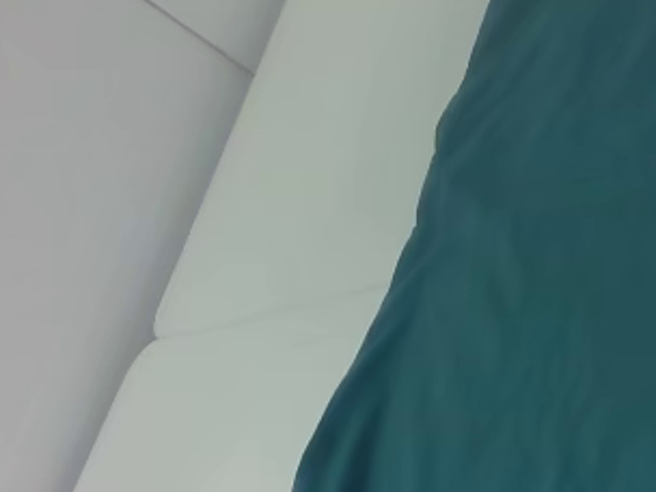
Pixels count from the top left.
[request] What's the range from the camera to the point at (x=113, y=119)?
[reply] Somewhere near 36.8 inches.
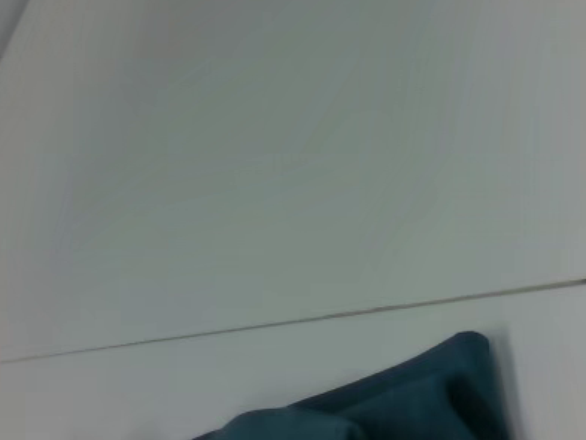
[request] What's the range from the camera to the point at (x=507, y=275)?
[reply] Somewhere near 16.9 inches.
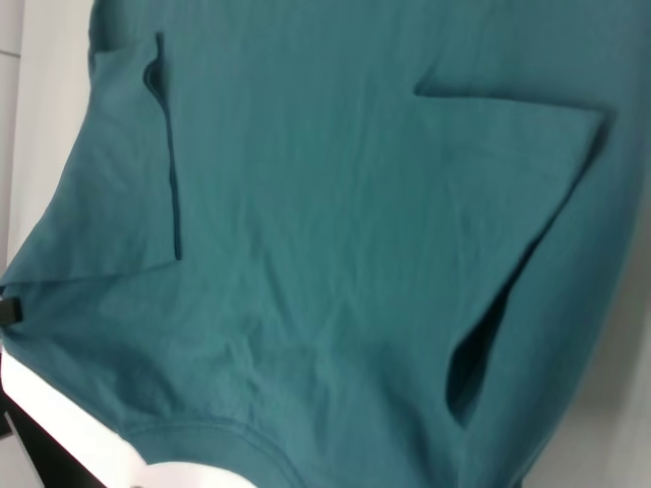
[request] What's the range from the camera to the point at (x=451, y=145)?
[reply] Somewhere near 10.4 inches.
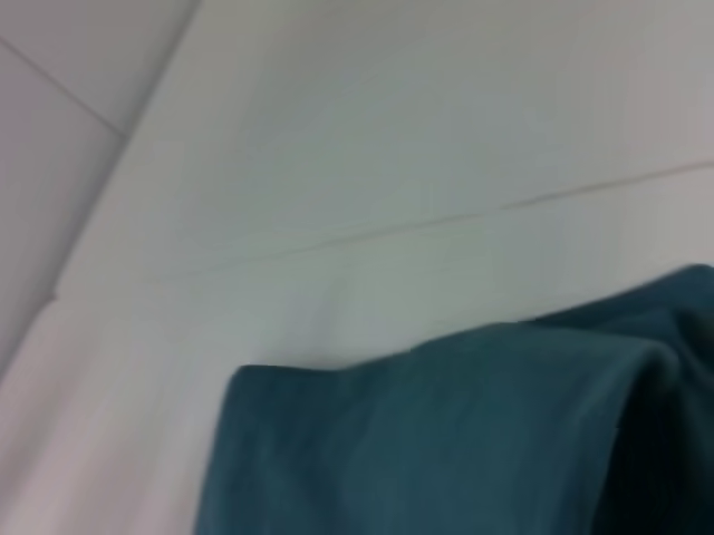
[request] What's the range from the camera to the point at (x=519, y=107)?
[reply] Somewhere near 16.2 inches.
